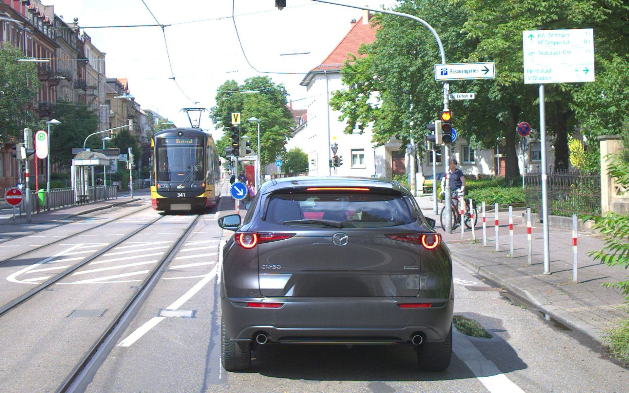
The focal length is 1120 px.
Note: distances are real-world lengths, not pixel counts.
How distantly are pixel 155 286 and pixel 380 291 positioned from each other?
8008 mm

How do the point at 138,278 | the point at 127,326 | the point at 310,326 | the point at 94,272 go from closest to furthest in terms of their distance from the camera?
the point at 310,326
the point at 127,326
the point at 138,278
the point at 94,272

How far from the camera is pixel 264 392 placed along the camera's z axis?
799 cm

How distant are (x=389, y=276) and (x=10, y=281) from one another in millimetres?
9781

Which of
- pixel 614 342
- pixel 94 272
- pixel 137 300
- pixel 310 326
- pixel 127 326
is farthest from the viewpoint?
pixel 94 272

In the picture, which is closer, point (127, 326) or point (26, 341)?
point (26, 341)

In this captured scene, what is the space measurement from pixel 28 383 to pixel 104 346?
1.74m

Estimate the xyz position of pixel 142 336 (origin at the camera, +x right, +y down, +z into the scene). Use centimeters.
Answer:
(-161, 136, 1065)

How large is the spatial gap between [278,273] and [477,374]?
6.36 feet

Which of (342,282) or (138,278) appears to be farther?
(138,278)

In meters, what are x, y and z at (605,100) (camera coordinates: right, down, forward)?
(6.16, -1.92, 23.56)

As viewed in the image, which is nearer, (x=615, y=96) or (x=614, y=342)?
(x=614, y=342)

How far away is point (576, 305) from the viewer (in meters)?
13.6

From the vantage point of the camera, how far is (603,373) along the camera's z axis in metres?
9.10

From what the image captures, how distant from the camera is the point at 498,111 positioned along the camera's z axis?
51781 mm

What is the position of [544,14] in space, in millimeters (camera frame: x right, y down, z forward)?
(7189, -5477, 34757)

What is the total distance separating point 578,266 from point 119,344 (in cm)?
928

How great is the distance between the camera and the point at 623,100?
2300 centimetres

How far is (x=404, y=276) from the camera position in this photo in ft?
26.6

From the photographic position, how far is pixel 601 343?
10.9 metres

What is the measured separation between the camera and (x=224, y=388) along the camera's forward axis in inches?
320

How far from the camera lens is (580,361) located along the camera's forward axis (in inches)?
386

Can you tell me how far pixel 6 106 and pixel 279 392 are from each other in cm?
6561
